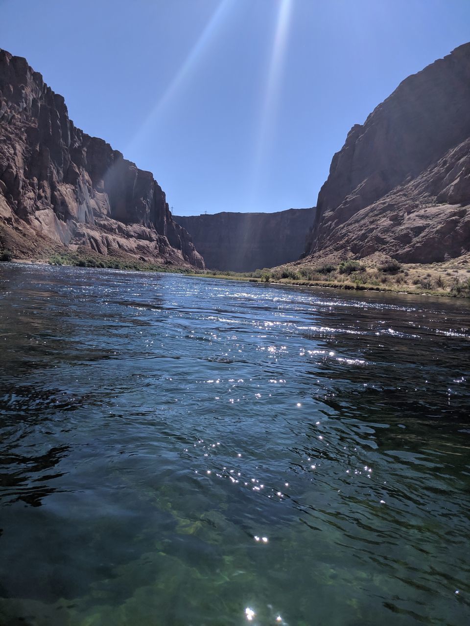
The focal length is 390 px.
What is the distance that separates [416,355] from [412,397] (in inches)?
175

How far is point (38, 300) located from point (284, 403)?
1492 centimetres

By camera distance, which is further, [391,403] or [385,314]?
[385,314]

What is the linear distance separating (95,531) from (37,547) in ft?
1.33

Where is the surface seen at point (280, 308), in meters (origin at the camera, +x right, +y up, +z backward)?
(2.83, 0.26, -24.20)

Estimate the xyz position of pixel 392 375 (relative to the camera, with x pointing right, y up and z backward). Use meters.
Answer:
(3.52, -1.41, -8.75)

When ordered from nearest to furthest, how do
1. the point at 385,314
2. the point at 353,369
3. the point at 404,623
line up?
the point at 404,623, the point at 353,369, the point at 385,314

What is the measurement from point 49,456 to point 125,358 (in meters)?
4.43

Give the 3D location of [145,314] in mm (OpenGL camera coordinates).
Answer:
(-3796, -73, -16625)

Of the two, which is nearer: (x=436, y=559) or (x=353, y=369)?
(x=436, y=559)

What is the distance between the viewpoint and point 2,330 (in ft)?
33.6

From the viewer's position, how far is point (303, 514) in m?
3.51

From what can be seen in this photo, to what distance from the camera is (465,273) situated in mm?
53094

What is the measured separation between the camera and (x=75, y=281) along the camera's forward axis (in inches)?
1363

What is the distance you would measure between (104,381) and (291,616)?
509 centimetres

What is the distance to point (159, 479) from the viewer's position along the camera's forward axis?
3898 millimetres

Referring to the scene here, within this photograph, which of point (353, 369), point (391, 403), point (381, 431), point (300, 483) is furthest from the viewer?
point (353, 369)

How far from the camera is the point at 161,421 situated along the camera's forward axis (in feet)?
17.3

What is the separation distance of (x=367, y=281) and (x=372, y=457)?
2235 inches

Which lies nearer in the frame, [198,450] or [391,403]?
[198,450]

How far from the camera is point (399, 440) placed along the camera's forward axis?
17.2 ft

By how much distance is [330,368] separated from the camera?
923cm

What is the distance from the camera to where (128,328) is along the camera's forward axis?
12484mm
